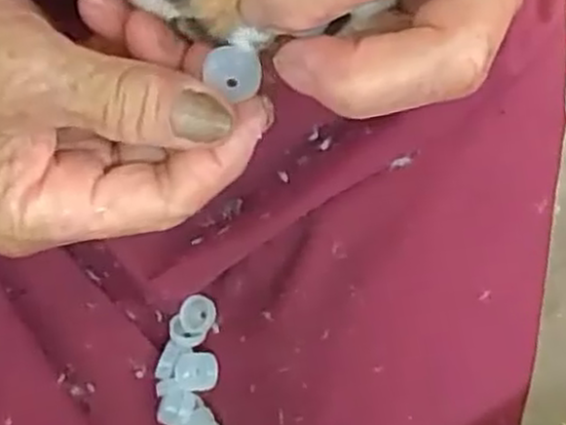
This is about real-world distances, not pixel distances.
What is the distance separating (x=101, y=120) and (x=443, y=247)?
0.502ft

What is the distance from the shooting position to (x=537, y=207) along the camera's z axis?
1.062 feet

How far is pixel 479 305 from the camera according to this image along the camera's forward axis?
0.301 m

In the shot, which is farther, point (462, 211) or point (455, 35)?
point (462, 211)

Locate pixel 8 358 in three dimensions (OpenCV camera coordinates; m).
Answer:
(-0.105, 0.056, 0.293)

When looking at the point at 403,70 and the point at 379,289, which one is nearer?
the point at 403,70

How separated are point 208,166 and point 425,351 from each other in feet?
0.411

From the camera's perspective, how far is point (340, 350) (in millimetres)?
293

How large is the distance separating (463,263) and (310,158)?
0.246ft

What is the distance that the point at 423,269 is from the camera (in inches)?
11.71

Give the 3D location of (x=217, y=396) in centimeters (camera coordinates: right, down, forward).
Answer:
(-2.8, 8.0, 33.0)

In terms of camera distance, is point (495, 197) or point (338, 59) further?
point (495, 197)

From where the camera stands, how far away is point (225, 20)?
0.661 ft

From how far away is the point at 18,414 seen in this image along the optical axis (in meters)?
0.288

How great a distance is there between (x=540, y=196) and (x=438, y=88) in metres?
0.166

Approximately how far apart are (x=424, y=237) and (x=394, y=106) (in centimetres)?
12.8

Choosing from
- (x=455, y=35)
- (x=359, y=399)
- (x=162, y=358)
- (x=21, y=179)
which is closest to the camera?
(x=455, y=35)

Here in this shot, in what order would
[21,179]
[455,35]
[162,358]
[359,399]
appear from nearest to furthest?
[455,35] < [21,179] < [359,399] < [162,358]

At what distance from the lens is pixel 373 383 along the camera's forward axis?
28.8cm

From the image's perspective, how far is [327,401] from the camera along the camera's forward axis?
291 mm

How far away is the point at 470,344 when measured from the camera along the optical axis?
0.298 metres

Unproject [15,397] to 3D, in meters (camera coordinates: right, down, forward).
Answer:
(-0.101, 0.070, 0.289)
